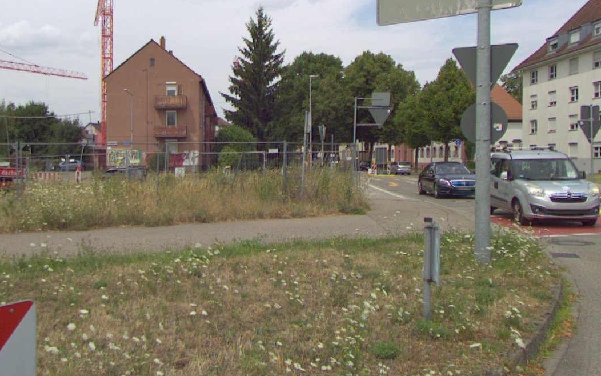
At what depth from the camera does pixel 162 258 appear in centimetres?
816

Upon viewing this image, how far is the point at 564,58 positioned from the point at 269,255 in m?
62.7

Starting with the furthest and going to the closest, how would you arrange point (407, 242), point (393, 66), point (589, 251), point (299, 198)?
1. point (393, 66)
2. point (299, 198)
3. point (589, 251)
4. point (407, 242)

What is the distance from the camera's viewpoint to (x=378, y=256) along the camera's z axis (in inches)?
337

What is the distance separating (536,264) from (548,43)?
67.1 meters

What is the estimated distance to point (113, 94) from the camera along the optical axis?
176ft

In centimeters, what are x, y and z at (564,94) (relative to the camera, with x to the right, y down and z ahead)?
(2651, -933, 6360)

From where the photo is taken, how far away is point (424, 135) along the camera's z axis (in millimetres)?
67873

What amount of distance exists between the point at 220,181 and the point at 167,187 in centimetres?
258

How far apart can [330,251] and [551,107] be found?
2483 inches

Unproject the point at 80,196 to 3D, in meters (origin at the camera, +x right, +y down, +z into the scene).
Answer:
(-5.48, 0.23, 13.47)

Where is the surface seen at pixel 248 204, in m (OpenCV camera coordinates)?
(-1.37, 0.42, 14.60)

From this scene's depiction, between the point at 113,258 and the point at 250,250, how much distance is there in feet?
7.08

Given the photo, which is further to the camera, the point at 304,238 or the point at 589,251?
the point at 589,251

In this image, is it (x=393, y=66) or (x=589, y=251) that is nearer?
(x=589, y=251)

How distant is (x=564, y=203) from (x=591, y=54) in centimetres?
5057

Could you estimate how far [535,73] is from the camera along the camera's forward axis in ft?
227

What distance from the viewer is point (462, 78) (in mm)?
58188

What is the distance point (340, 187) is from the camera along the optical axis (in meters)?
17.4

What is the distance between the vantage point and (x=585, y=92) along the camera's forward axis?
6016 cm

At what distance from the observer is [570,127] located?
62.5 meters

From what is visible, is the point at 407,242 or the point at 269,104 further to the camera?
the point at 269,104

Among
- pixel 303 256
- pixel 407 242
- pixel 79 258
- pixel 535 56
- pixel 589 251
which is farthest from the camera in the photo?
pixel 535 56
